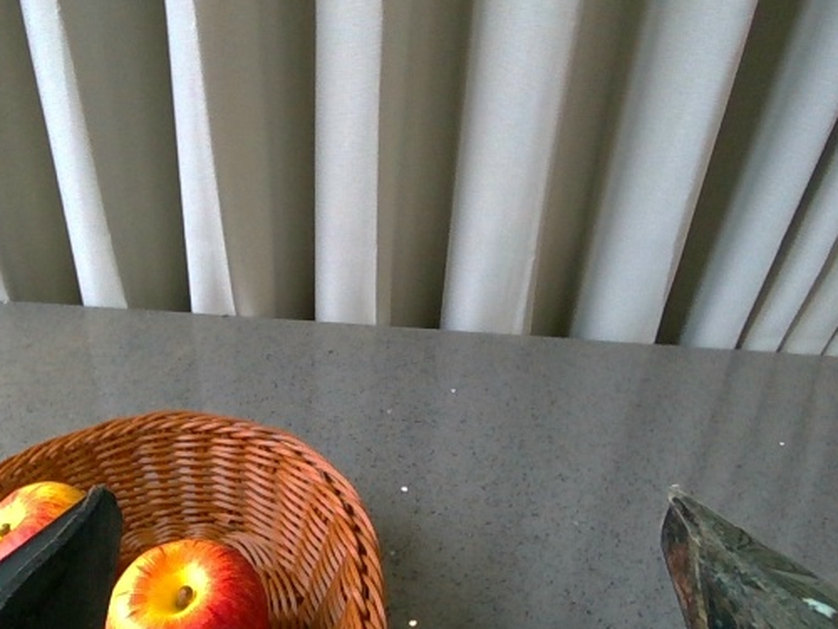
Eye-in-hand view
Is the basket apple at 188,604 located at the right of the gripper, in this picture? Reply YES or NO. NO.
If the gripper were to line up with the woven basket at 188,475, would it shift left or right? The answer is left.
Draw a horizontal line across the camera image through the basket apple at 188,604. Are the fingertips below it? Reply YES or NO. NO.
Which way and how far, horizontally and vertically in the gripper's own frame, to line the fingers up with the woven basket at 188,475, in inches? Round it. Shift 4 in to the left and 8 in down.
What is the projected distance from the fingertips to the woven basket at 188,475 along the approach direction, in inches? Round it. It's 10 in.
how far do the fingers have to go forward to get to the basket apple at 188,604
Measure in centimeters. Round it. 12 cm in the pointing direction.
